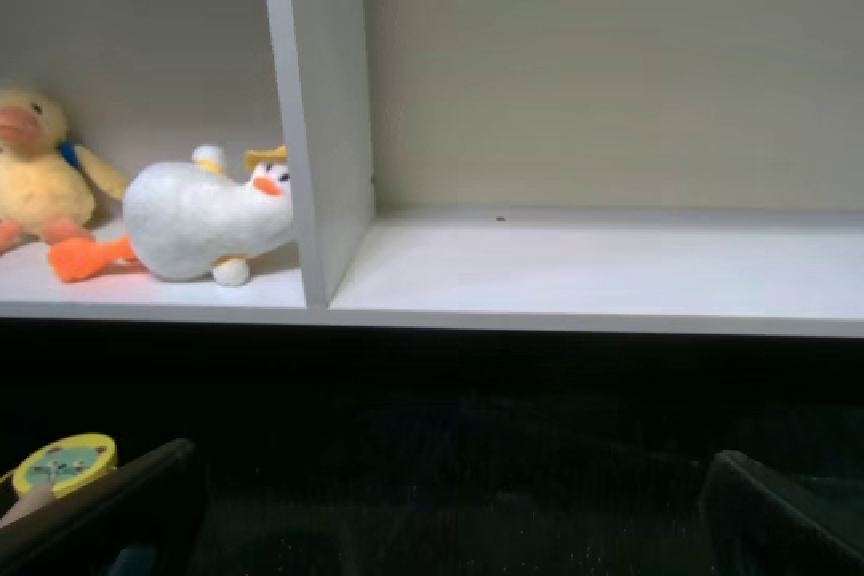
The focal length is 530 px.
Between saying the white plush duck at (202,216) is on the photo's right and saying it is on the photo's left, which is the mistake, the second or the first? the first
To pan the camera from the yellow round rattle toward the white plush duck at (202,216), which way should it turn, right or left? right
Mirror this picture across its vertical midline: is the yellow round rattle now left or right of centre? right
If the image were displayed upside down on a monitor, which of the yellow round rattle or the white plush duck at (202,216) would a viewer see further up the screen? the yellow round rattle
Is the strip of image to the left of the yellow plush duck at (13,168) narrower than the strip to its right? yes
